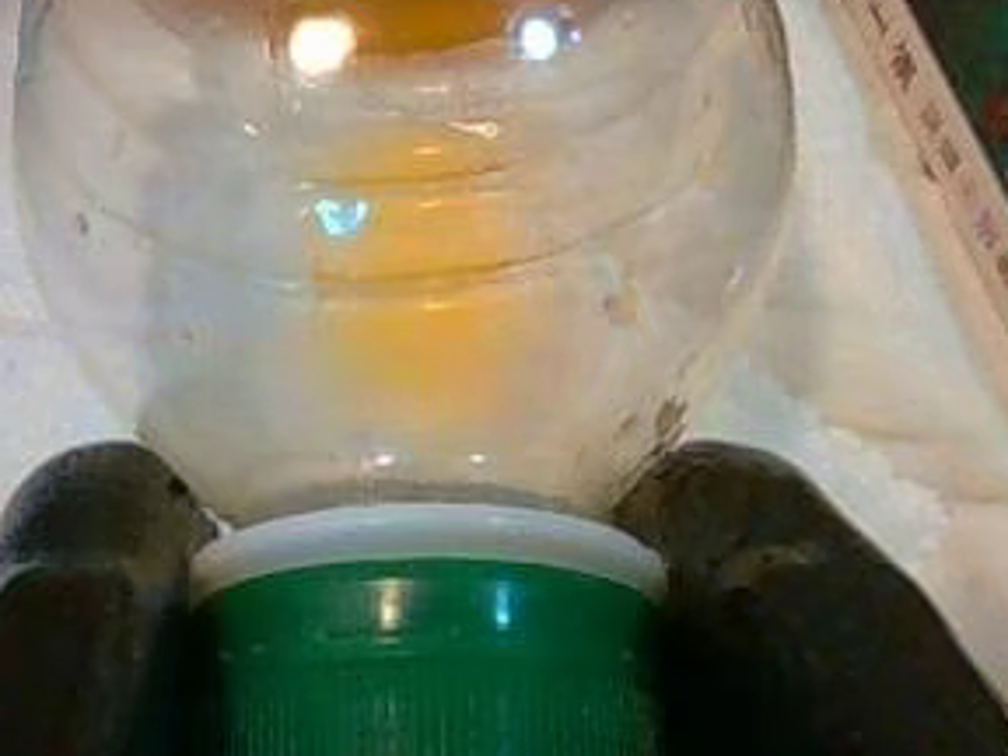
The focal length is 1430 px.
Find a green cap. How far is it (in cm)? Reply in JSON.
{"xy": [421, 729], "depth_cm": 7.5}
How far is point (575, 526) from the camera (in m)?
0.082
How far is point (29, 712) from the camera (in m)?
0.066
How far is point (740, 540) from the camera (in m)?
0.084
